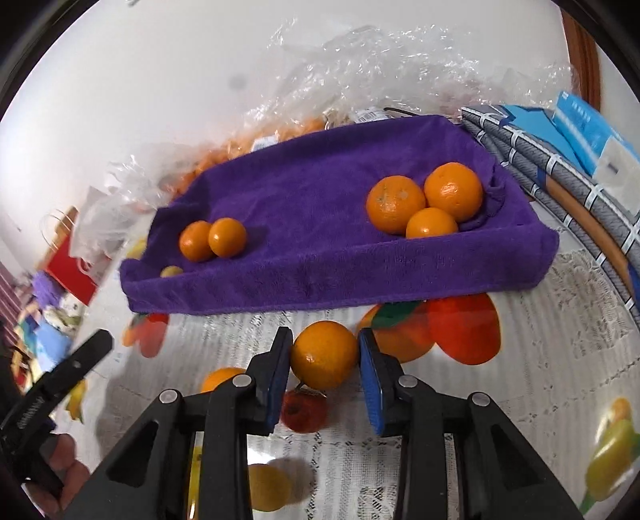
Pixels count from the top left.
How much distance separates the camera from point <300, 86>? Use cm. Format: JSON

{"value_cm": 31.5}

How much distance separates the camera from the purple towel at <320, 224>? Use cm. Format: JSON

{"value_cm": 19.7}

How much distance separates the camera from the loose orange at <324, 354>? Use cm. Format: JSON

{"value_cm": 10.2}

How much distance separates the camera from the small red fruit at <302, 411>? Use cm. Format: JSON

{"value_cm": 9.8}

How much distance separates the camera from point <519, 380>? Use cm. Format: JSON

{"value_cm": 8.8}

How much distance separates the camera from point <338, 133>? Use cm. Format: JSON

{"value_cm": 25.8}

